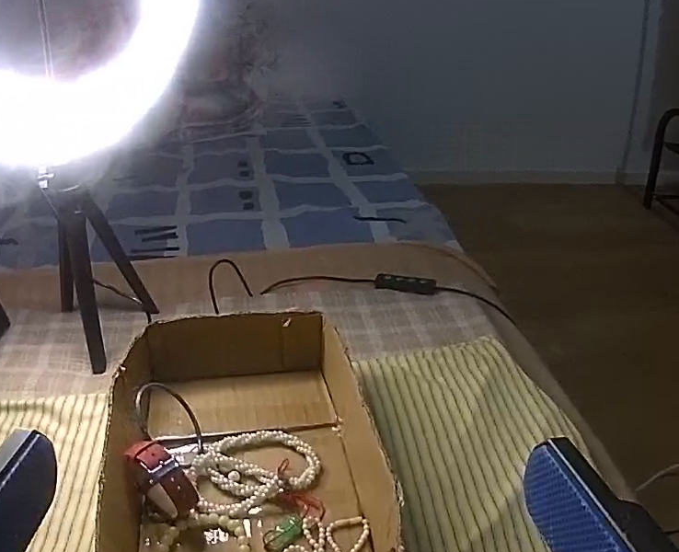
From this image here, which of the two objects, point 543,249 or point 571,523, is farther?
point 543,249

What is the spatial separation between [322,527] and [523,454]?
17.6cm

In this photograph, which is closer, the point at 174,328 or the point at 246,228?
the point at 174,328

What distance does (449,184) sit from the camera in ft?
6.419

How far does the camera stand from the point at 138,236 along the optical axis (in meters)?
0.807

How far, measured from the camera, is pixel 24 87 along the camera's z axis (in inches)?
16.70

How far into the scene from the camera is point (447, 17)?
5.503ft

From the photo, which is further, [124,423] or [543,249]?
[543,249]

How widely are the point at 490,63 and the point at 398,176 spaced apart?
3.185 ft

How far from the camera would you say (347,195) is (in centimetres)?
97.4

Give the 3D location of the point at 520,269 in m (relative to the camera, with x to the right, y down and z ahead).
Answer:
(0.479, -0.017, 1.449)

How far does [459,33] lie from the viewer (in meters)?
1.710

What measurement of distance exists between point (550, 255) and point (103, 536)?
4.746 feet

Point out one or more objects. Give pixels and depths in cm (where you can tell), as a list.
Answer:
- white bead necklace (259, 471)
- open cardboard box (356, 393): 40.7 cm
- tripod (74, 254): 50.0 cm
- small pale bead strand (319, 549)
- red-strapped watch (163, 476): 33.2 cm

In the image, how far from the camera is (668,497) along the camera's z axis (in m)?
0.760

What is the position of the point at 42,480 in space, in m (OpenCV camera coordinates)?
(-0.059, 0.042, 0.098)

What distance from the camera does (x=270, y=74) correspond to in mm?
1213

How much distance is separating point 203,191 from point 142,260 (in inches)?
10.41
